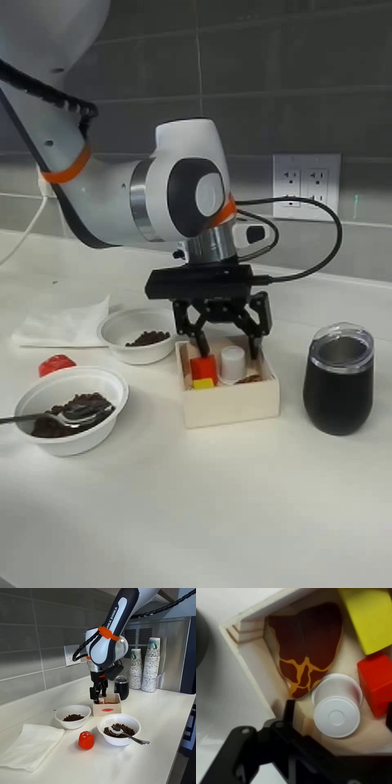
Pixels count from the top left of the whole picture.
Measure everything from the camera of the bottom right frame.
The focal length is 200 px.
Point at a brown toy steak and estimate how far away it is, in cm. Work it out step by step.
Pixel: (307, 640)
Endpoints: (301, 611), (318, 683)
Size in the image = sqrt((318 - 301)^2 + (683 - 611)^2) = 74 px
Real size ≈ 6.3 cm
Distance = focal length * real size / size in the image = 200 * 6.3 / 74 = 17.0 cm
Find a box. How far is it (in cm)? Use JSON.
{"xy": [263, 675], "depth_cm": 16.7}
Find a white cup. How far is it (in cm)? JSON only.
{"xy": [336, 717], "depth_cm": 15.8}
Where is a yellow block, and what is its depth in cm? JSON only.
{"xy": [373, 620], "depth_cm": 14.7}
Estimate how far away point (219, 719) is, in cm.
23.7
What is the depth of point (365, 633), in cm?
15.0
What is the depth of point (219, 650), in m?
0.205
